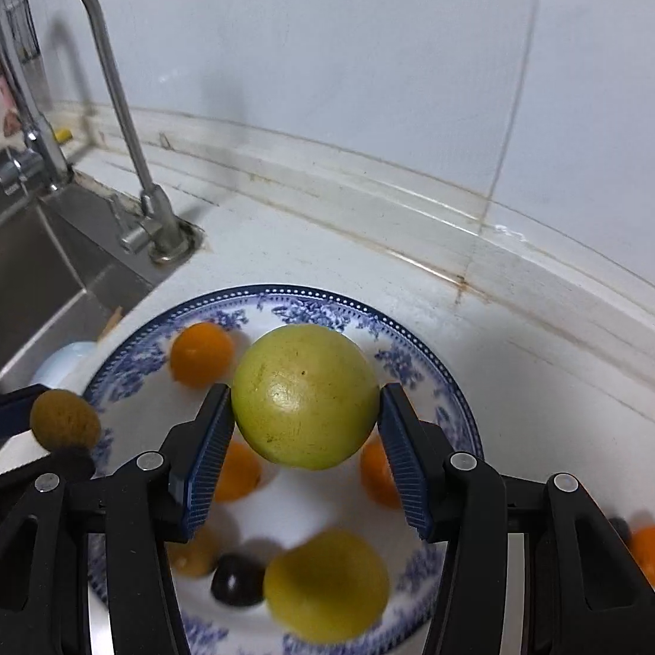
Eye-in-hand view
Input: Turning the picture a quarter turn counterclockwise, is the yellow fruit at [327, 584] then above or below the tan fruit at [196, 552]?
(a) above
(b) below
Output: a
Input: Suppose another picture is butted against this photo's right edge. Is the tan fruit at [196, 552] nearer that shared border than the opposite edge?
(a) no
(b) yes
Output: a
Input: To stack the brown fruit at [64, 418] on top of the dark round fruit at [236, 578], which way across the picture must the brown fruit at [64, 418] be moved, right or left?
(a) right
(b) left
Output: a
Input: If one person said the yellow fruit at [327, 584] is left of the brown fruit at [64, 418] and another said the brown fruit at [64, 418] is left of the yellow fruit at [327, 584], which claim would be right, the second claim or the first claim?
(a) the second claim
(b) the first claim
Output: a
